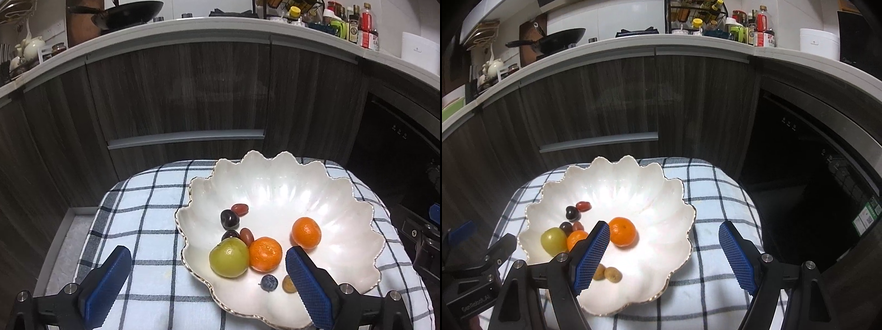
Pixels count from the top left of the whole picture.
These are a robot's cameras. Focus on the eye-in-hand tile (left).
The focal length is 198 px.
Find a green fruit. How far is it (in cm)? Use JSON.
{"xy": [229, 257], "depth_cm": 21.1}
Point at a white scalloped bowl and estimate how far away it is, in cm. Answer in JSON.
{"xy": [291, 182], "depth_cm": 32.9}
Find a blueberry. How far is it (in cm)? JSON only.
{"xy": [268, 282], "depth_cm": 21.1}
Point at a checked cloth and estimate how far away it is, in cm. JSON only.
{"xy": [152, 231], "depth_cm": 29.8}
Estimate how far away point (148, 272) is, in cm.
24.6
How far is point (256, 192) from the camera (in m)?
0.333
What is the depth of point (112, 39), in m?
0.400
